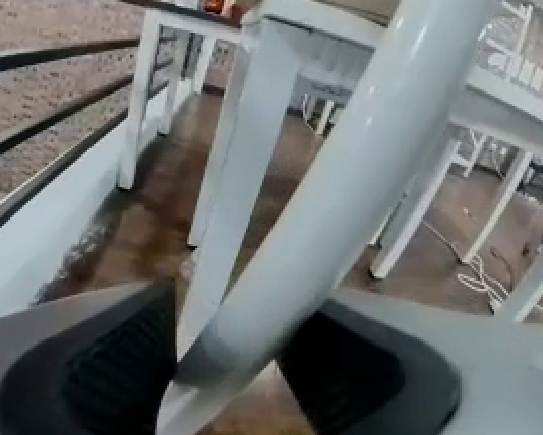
- what is distance of the point at (208, 51) to the camera
Use a full sentence.
- From the lens, the point at (208, 51) is about 2837 mm away.
- whether the point at (78, 165) is farther from the viewer than the point at (116, 104)
Answer yes or no.
- No.
- Distance of the point at (188, 129) from the lens? Use a full sentence.
- The distance between the lens and the point at (188, 129) is 2018 mm.
